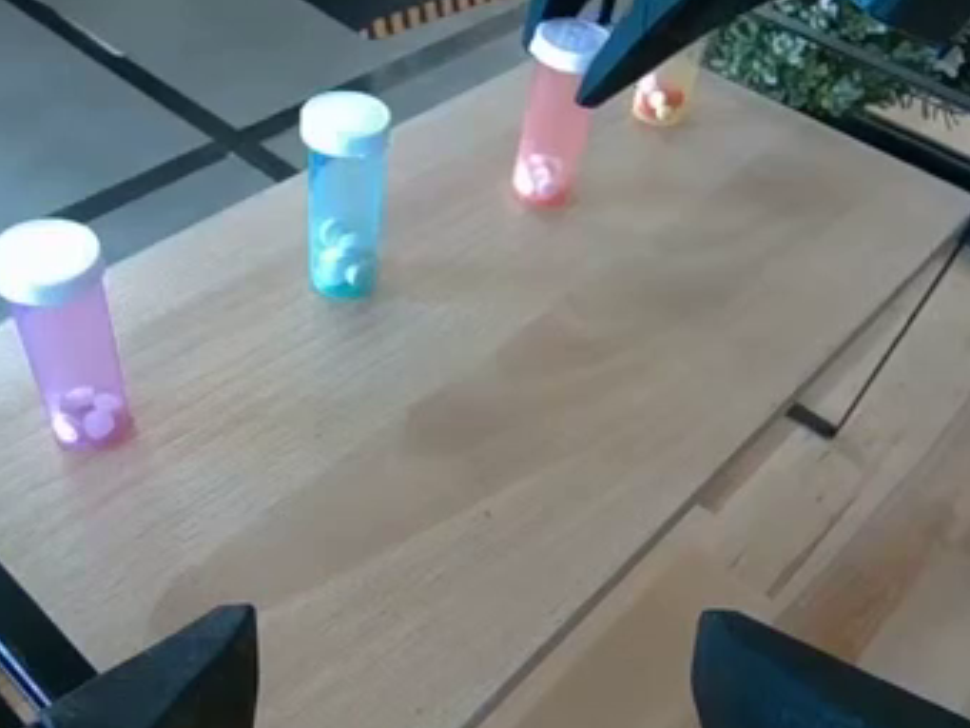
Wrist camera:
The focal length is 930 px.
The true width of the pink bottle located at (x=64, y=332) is 2.3 cm.
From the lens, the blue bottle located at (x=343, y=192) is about 28.9 cm away.
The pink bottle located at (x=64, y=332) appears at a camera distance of 23.4 cm.
